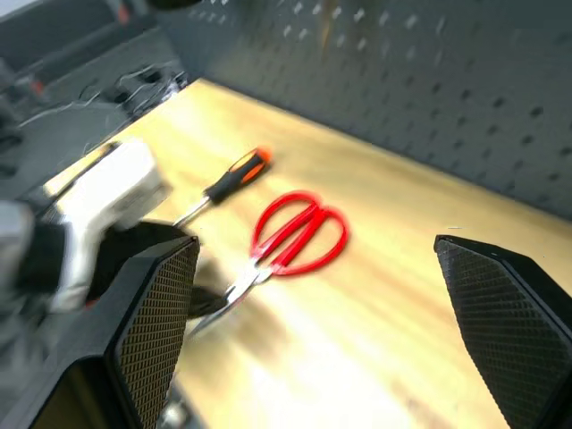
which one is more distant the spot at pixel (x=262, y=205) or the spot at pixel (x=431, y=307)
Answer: the spot at pixel (x=262, y=205)
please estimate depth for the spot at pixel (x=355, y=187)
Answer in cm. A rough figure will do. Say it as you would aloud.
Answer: thirty-five centimetres
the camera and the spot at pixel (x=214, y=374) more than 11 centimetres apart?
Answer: yes
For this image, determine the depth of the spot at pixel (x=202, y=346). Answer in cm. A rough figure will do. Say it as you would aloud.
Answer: twenty-eight centimetres
